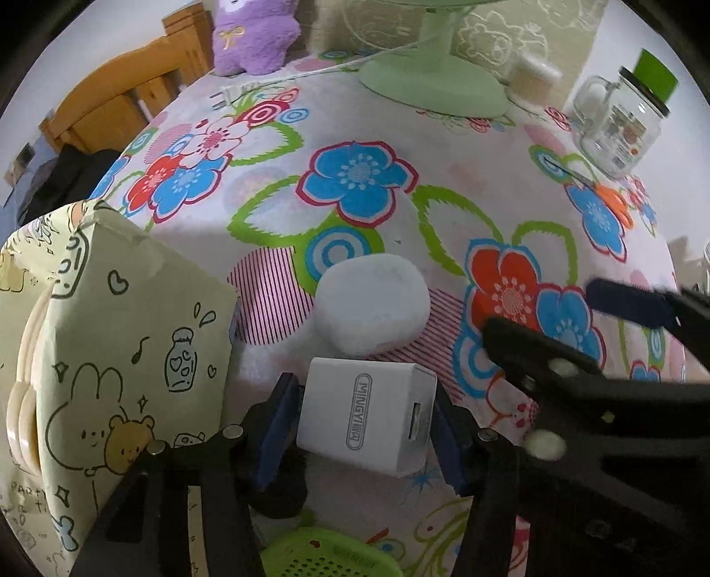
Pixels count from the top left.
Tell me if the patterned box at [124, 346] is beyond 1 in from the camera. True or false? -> True
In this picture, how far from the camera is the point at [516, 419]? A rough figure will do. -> About 12 cm
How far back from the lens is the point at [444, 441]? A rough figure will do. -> About 8 cm
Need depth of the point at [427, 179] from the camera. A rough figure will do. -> About 17 cm
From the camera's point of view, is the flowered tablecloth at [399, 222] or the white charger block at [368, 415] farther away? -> The flowered tablecloth
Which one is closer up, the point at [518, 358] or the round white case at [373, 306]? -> The point at [518, 358]
